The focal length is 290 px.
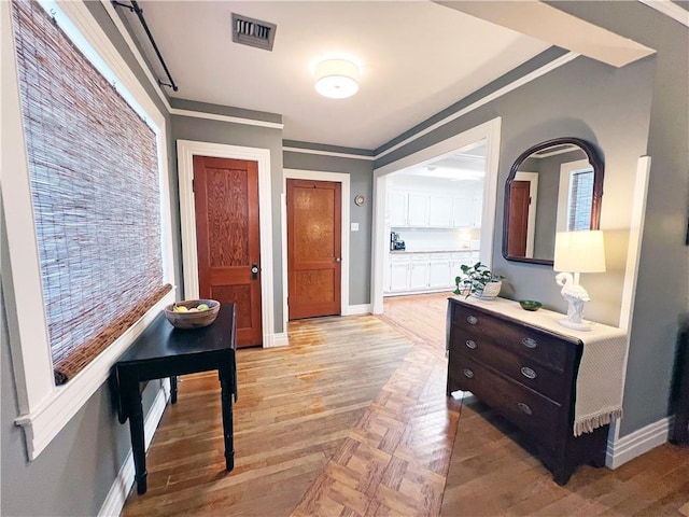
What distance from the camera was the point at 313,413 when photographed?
85.4 inches

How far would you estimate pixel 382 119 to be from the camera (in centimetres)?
319

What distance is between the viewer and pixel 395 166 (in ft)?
12.6

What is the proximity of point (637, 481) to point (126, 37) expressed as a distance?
382 cm

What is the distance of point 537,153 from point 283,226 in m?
2.45

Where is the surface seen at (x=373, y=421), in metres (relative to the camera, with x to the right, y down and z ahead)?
(0.21, 1.18, 2.08)

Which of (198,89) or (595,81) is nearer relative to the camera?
(595,81)

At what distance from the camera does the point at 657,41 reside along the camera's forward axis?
1.47m

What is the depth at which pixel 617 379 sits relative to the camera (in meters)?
1.60

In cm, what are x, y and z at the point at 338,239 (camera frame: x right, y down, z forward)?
(-9, -29, 441)

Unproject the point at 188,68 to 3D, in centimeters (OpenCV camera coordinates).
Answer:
(-121, -148, 224)

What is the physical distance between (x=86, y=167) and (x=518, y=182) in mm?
2621

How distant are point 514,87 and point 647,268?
152 cm

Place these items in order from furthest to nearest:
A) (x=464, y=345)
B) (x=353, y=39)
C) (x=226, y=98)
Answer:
(x=226, y=98) → (x=464, y=345) → (x=353, y=39)

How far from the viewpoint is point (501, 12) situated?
1.18 metres

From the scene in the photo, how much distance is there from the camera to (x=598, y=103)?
1.68m

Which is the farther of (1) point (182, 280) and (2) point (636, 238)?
(1) point (182, 280)

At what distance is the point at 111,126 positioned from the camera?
4.87ft

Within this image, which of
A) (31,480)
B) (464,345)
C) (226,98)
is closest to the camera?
(31,480)

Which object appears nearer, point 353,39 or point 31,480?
point 31,480

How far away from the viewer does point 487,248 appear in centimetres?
248

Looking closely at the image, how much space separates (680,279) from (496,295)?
1.01m

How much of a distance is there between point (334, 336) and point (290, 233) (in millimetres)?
1583
